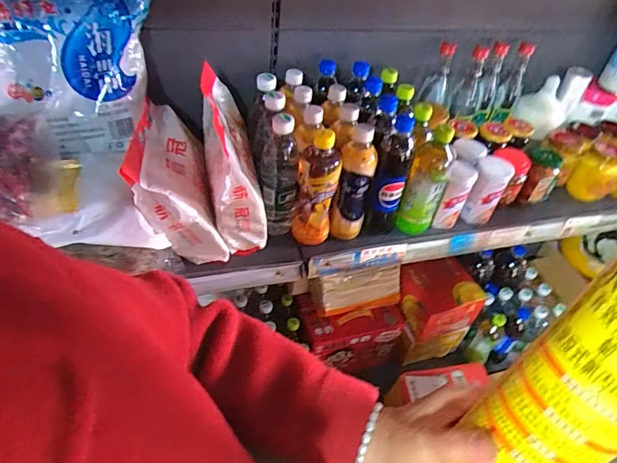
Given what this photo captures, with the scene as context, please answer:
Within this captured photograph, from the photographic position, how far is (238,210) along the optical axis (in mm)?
649

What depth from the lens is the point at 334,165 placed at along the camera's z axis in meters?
0.65

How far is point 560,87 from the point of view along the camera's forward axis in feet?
3.16

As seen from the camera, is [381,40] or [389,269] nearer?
[381,40]

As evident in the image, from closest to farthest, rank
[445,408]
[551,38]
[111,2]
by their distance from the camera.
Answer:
[445,408]
[111,2]
[551,38]

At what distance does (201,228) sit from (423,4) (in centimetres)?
55.0

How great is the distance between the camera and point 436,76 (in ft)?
2.82

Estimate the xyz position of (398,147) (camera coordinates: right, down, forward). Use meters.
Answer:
(0.141, -0.133, 0.679)

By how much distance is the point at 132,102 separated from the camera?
67.9cm

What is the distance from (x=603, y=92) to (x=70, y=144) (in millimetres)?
1109

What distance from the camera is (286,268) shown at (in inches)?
28.82

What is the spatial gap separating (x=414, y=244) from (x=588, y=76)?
59.2cm

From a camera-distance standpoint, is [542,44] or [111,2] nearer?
[111,2]

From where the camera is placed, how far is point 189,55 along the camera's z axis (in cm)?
77.6

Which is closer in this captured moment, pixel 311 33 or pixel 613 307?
pixel 613 307

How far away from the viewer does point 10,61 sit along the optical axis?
2.049 feet

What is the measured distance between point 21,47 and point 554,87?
1008mm

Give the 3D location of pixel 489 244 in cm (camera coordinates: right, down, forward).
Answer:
(35.9, 2.6, 85.7)

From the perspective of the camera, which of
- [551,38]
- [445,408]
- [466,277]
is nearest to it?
[445,408]

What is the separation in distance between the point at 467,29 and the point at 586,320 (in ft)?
2.57

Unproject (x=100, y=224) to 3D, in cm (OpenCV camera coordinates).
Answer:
(-29.1, -0.9, 60.5)

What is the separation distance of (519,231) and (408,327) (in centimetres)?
45.9

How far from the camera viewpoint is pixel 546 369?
0.23m
